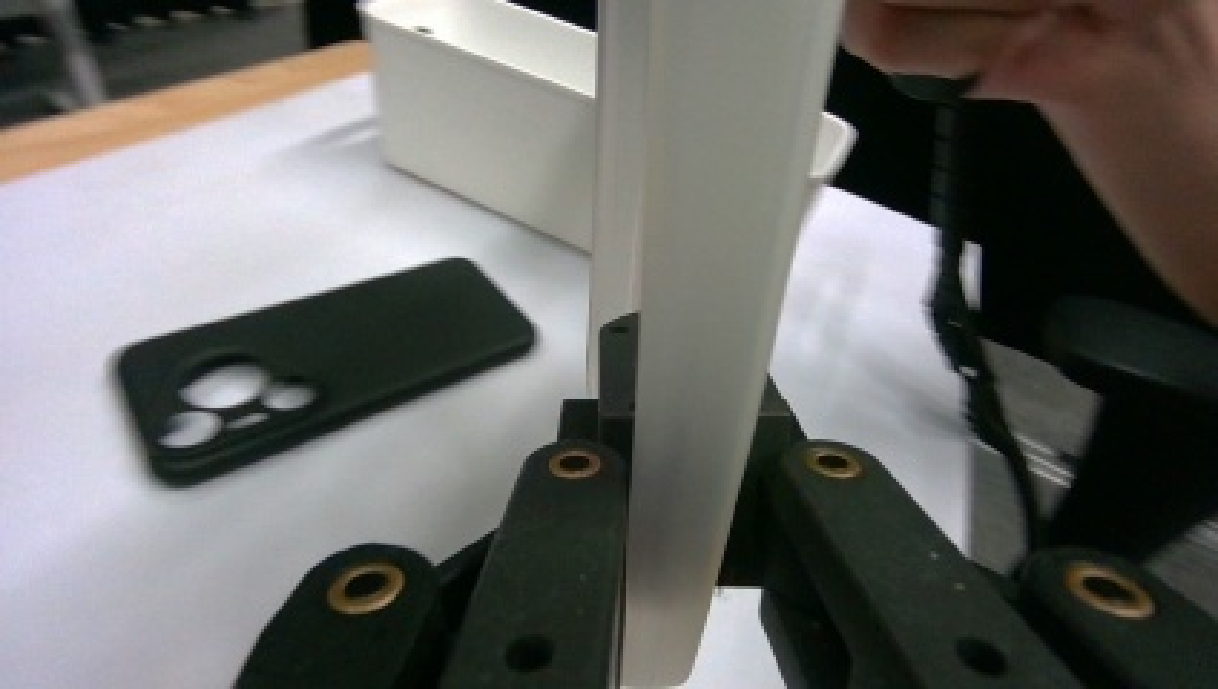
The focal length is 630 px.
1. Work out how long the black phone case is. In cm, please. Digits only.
15.9
